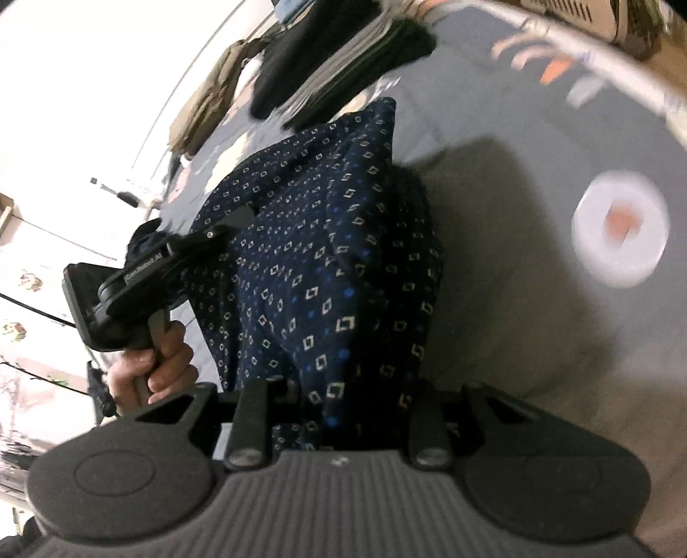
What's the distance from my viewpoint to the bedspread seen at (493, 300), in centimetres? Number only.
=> 20.1
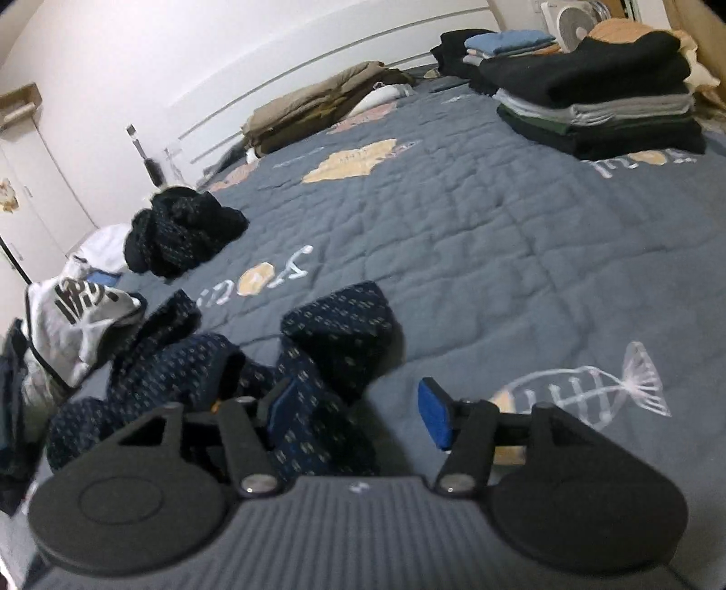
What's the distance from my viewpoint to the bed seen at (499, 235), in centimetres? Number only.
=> 28.8
